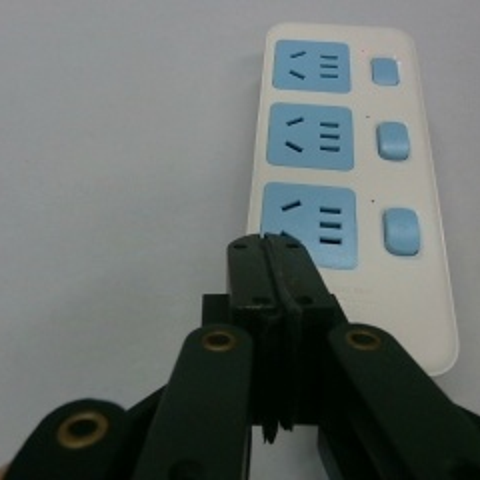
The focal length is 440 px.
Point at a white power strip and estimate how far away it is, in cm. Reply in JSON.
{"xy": [345, 187], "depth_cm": 16.8}
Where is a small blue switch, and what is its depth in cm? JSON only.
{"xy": [401, 217], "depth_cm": 16.2}
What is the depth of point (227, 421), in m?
0.055
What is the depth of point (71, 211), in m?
0.196
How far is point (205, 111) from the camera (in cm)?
22.5
